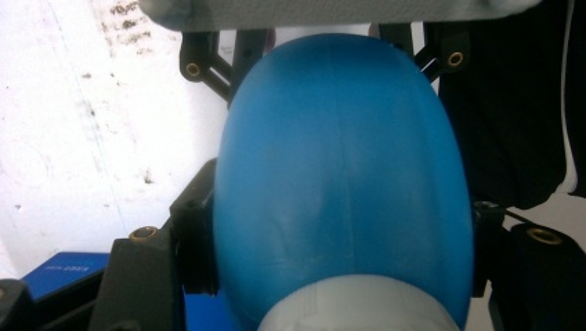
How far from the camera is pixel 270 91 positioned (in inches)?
2.90

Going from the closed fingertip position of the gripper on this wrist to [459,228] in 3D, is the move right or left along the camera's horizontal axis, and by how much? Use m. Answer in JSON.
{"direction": "right", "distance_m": 0.027}

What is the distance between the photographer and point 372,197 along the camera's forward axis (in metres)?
0.06

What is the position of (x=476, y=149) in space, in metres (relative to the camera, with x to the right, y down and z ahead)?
(0.201, -0.018, 0.328)

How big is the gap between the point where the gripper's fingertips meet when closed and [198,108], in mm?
177

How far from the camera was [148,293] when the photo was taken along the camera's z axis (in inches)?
2.21

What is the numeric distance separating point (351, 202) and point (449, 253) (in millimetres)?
24

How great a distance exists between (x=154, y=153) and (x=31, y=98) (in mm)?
119

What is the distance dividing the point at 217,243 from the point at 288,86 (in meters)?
0.04

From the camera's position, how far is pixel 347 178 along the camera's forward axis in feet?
0.21

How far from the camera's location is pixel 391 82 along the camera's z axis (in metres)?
0.07

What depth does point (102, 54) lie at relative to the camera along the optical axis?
0.25 meters

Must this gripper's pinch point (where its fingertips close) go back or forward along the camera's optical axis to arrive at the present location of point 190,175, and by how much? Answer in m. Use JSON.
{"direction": "forward", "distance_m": 0.167}

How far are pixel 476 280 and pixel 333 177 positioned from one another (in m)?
0.05

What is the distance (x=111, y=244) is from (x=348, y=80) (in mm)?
337

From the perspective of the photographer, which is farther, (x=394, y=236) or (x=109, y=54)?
(x=109, y=54)

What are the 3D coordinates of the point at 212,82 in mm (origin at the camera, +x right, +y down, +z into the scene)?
(-32, -33, 118)

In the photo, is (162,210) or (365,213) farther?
(162,210)

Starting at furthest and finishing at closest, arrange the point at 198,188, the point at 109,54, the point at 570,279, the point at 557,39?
the point at 557,39 → the point at 109,54 → the point at 198,188 → the point at 570,279

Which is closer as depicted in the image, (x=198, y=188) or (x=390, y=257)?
(x=390, y=257)

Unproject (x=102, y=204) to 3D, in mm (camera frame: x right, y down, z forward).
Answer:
(-192, 39, 300)

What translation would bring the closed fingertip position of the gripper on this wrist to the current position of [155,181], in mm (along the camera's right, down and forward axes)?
(-141, 13, 172)

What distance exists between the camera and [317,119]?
68 mm

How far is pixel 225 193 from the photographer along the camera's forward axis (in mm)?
72

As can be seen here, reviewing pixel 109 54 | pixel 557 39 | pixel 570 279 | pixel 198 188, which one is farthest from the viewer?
pixel 557 39

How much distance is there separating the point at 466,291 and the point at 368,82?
0.176ft

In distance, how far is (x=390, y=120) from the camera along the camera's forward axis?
0.07m
